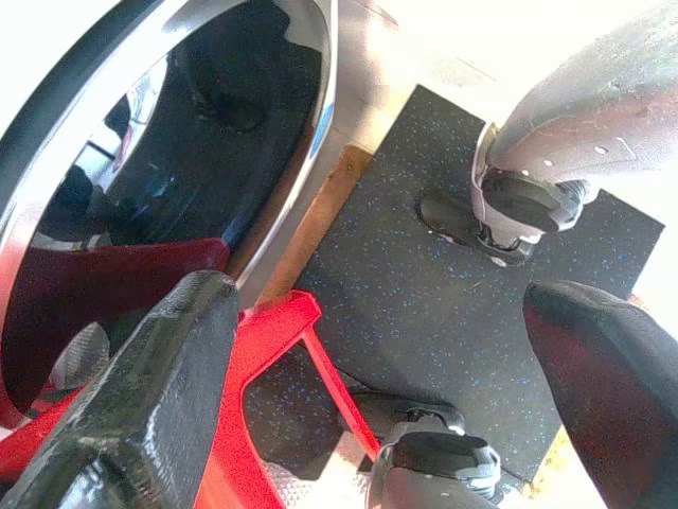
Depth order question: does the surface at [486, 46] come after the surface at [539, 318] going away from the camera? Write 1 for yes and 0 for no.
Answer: 1
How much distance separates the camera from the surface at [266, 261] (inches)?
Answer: 30.2
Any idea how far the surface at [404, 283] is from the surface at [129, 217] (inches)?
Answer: 16.0
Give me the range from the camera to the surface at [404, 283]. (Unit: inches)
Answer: 27.2
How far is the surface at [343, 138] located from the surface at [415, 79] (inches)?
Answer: 7.9
